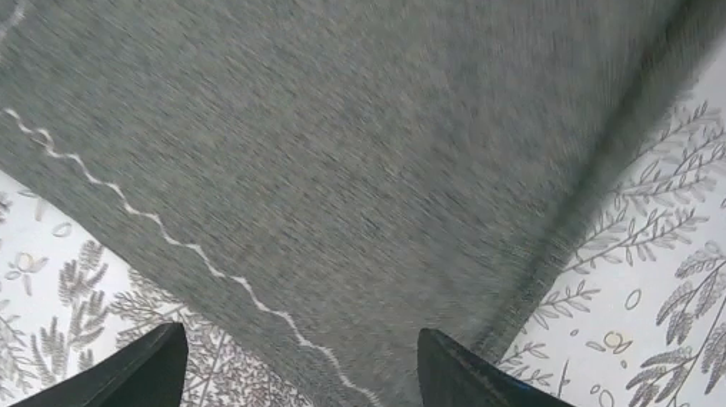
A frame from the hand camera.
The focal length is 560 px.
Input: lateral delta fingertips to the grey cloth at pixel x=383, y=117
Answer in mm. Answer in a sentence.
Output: The off-center distance of the grey cloth at pixel x=383, y=117 from the gripper centerline is 31 mm right.
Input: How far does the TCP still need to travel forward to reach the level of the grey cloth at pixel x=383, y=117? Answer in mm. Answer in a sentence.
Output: Depth-wise, along the approach, the grey cloth at pixel x=383, y=117 lies in front of the fingers by 100 mm.
